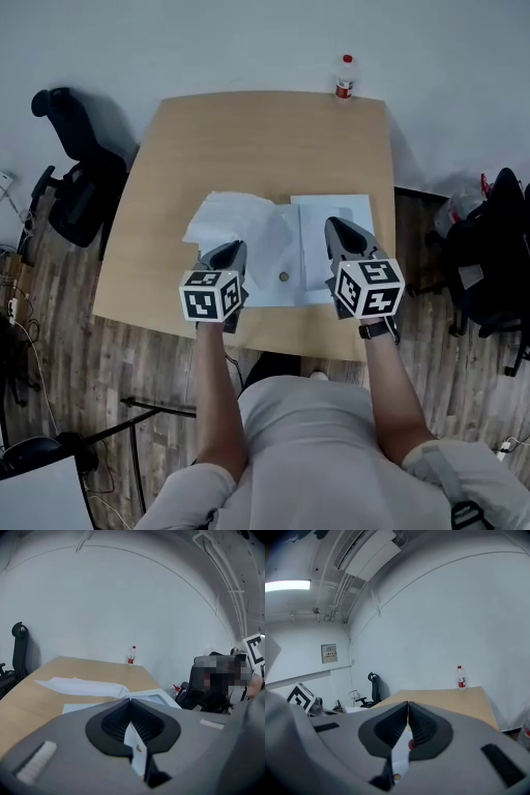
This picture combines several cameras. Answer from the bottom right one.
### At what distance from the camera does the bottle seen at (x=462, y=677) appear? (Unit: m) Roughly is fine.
0.53 meters.

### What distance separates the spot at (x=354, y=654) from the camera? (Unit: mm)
Depth: 2147 millimeters.

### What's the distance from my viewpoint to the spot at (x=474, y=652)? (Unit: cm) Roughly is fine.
47 centimeters from the camera.

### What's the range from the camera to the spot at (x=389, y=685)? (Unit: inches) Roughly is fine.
About 50 inches from the camera.

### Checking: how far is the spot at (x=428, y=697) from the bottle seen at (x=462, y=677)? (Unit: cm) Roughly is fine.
Straight line: 36 centimeters.

